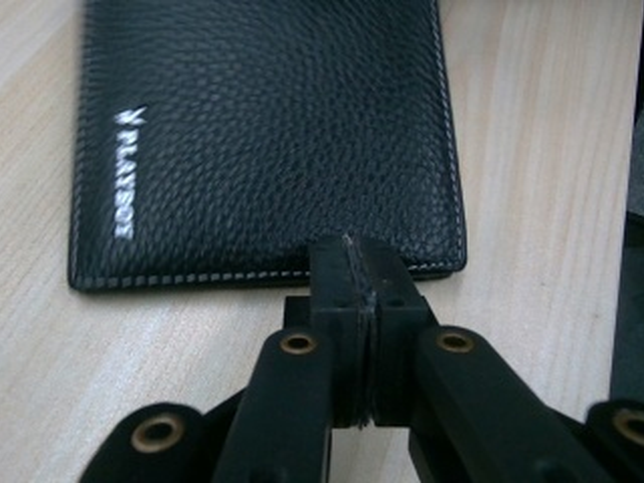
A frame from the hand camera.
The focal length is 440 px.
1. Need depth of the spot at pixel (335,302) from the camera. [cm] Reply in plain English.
The spot at pixel (335,302) has a depth from the camera of 7.2cm.
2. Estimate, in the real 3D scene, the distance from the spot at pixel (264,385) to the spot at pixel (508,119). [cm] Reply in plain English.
Straight-line distance, the spot at pixel (264,385) to the spot at pixel (508,119): 13.0cm.
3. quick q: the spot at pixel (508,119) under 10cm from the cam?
No.
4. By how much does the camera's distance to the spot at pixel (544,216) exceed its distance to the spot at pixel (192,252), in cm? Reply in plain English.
Behind the spot at pixel (192,252), at a greater camera distance, sits the spot at pixel (544,216), by 2.4cm.
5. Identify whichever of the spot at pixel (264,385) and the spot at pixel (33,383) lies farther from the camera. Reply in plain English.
Of the spot at pixel (264,385) and the spot at pixel (33,383), the one farther from the camera is the spot at pixel (33,383).
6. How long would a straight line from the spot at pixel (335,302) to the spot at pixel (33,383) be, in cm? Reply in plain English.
Between the spot at pixel (335,302) and the spot at pixel (33,383), the distance is 7.5cm.
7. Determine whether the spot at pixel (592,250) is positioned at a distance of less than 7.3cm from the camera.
No.
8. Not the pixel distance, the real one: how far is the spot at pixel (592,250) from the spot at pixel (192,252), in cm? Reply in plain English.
The vector from the spot at pixel (592,250) to the spot at pixel (192,252) has a length of 11.3cm.
